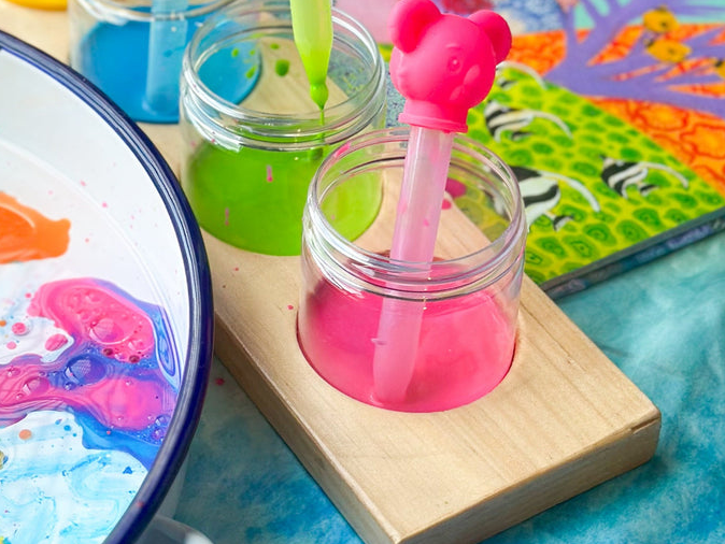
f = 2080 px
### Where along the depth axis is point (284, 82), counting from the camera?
roughly 704 millimetres

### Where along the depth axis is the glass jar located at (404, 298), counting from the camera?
roughly 589 millimetres

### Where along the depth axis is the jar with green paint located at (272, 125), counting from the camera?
roughly 638 millimetres

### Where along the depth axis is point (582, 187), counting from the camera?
roughly 687 millimetres

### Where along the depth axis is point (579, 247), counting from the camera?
roughly 667 millimetres

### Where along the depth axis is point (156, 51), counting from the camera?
roughly 700 millimetres

